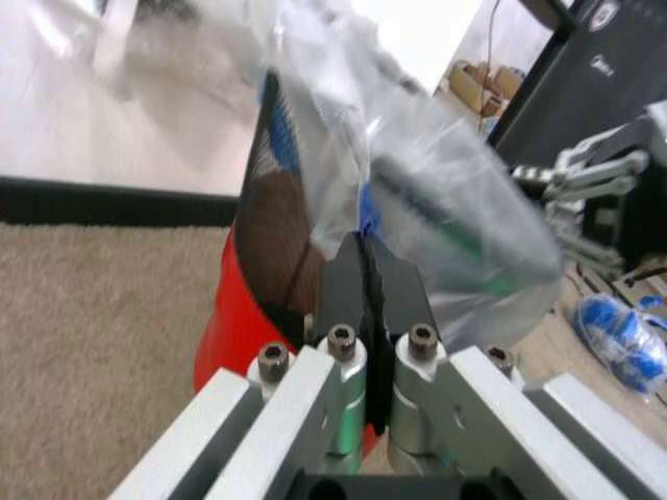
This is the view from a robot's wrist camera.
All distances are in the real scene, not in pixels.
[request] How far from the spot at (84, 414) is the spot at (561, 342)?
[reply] around 1241 mm
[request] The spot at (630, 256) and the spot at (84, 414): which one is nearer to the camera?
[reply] the spot at (630, 256)
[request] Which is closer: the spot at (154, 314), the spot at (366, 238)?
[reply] the spot at (366, 238)
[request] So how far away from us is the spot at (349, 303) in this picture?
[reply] around 100 mm
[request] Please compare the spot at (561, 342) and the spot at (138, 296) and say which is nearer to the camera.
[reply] the spot at (138, 296)
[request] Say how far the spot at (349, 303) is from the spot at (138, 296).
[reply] around 433 mm
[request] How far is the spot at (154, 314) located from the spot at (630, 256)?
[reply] around 492 mm
